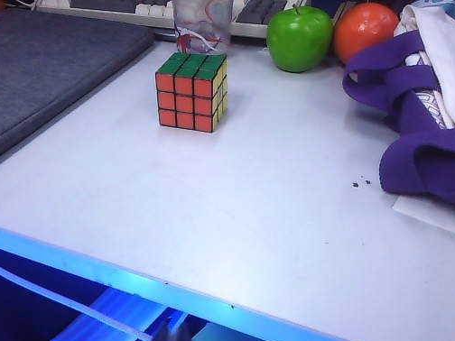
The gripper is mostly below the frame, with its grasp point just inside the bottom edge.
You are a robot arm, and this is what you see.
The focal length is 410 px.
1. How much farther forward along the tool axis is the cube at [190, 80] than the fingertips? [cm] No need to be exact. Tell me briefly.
Something like 31 cm.
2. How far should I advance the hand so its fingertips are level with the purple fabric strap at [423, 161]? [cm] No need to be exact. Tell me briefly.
That'd be 21 cm.
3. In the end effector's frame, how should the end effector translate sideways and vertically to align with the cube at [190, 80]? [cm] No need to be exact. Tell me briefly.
Move 2 cm left and 5 cm down.
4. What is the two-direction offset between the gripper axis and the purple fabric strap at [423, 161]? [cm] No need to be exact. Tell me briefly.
It's 16 cm right and 7 cm down.
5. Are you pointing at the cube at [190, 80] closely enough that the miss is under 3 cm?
No
